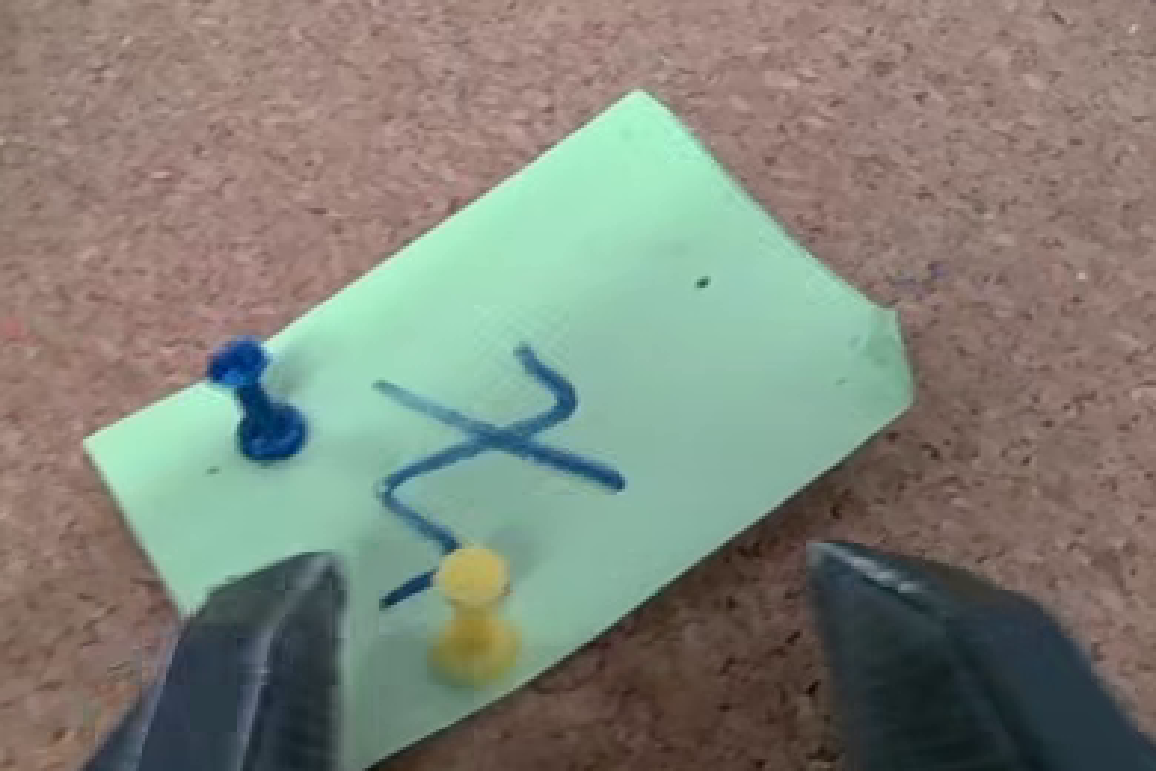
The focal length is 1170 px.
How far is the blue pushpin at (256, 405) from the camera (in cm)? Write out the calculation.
Physical span ≈ 1.4 cm
Endpoints: (226, 343), (283, 458)
Span in pixels = sqrt((283 - 226)^2 + (458 - 343)^2) = 128 px
Distance = focal length * physical span / span in pixels = 1170 * 1.4 / 128 = 12.8 cm
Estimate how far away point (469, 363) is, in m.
0.128
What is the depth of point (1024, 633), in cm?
7.8
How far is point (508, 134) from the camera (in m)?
0.148
